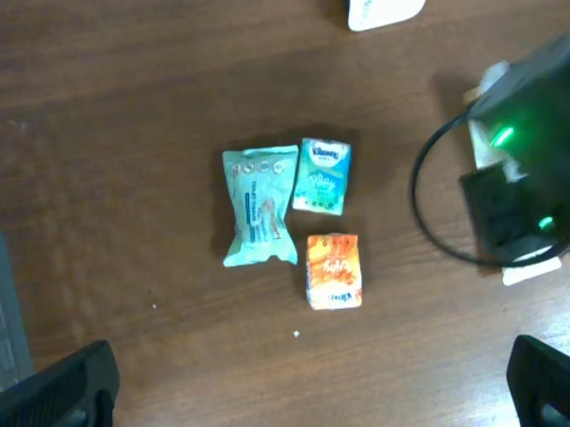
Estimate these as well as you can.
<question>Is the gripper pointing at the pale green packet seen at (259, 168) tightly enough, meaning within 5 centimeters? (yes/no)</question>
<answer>no</answer>
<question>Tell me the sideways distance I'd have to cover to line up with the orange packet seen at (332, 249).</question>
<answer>right by 1.6 centimeters</answer>
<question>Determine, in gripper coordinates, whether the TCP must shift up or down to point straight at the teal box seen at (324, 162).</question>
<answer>down</answer>
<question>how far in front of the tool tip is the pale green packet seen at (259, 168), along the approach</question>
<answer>approx. 30.7 centimeters</answer>
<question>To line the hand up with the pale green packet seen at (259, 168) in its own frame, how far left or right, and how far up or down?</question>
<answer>left by 5.7 centimeters; down by 5.6 centimeters</answer>
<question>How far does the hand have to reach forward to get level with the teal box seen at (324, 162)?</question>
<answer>approx. 32.5 centimeters</answer>
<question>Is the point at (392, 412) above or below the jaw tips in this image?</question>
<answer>below</answer>
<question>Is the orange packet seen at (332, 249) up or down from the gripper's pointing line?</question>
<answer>down</answer>
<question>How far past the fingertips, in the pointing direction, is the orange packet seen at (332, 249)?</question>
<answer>approx. 28.1 centimeters</answer>
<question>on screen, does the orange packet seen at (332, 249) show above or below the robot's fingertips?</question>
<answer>above</answer>
